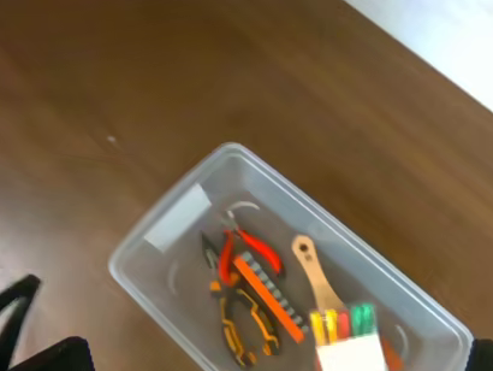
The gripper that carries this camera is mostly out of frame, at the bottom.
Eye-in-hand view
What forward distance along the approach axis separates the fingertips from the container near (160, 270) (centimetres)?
about 33.1 centimetres
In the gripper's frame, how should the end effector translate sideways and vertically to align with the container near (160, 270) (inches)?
5.6 inches left and 7.4 inches down
